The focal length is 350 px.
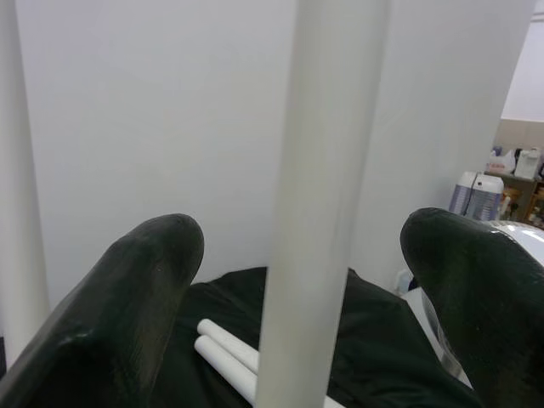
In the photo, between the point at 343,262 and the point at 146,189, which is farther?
the point at 146,189

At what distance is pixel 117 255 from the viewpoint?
6.9cm

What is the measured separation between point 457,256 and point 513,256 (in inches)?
0.42

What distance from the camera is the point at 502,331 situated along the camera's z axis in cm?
6.3

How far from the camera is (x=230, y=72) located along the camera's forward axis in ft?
1.893

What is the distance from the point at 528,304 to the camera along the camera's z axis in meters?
0.060

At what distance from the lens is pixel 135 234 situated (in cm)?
7.9

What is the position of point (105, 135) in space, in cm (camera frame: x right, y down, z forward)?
(-24.1, -9.7, 48.0)

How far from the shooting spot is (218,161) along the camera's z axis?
1.990 ft

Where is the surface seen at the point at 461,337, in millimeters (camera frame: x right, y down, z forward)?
(42, 30, 74)

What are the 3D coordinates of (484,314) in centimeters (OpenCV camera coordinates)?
(4.2, 2.2, 6.6)

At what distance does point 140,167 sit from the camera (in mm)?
521

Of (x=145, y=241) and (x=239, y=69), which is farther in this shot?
(x=239, y=69)

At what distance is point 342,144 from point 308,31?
1.07 inches

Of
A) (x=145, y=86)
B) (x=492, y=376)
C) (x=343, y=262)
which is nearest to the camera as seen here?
(x=492, y=376)

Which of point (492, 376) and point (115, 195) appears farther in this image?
point (115, 195)

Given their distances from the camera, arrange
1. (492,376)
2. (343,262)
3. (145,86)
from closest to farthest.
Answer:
1. (492,376)
2. (343,262)
3. (145,86)

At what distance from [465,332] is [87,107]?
1.683 ft

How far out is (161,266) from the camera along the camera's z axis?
0.073 metres

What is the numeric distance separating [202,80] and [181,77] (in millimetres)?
37

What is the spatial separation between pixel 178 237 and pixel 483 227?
7.6 cm

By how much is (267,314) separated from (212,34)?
553mm

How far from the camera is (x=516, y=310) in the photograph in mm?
61
